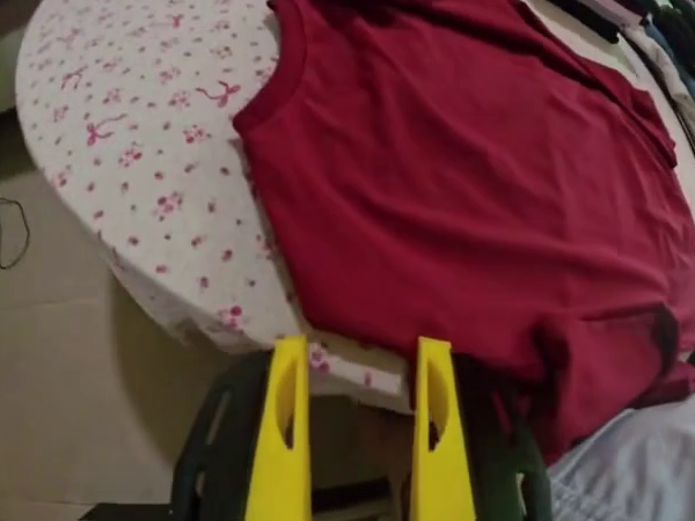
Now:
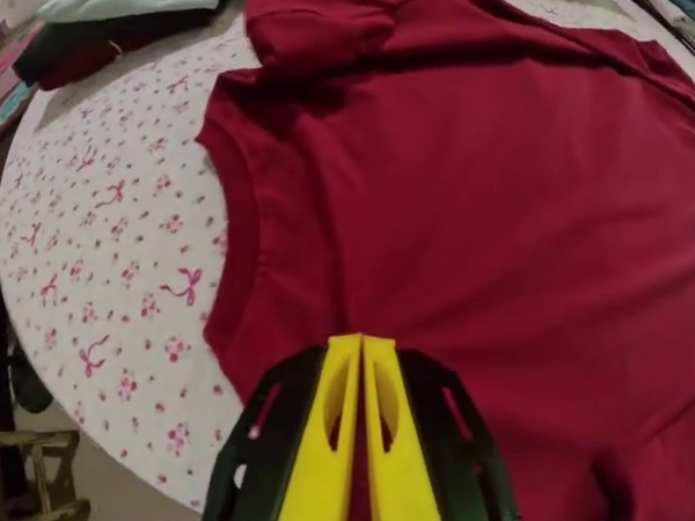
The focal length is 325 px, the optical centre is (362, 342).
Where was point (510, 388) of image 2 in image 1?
[471, 244]
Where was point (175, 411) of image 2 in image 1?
[175, 181]
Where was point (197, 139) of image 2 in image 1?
[268, 2]
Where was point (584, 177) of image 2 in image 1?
[553, 143]
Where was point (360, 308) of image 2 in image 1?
[370, 146]
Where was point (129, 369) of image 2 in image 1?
[138, 143]
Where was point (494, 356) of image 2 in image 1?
[463, 217]
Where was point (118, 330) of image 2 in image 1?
[139, 112]
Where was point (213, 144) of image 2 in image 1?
[281, 9]
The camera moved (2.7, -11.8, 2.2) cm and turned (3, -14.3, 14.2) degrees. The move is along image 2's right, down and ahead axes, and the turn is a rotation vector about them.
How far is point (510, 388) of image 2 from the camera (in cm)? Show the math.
In image 1: (471, 244)
Lens distortion: too large to triangulate
Estimated depth ~ 19.3 cm
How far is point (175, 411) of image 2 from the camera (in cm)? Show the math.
In image 1: (175, 181)
Lens distortion: too large to triangulate
Estimated depth ~ 19.9 cm
